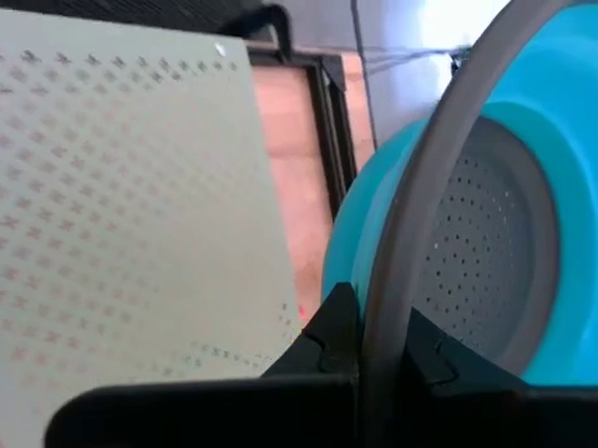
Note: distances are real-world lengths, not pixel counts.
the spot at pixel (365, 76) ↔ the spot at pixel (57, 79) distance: 68.7 centimetres.
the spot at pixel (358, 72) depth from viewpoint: 73.6 centimetres.
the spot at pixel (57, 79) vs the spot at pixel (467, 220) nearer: The spot at pixel (467, 220).
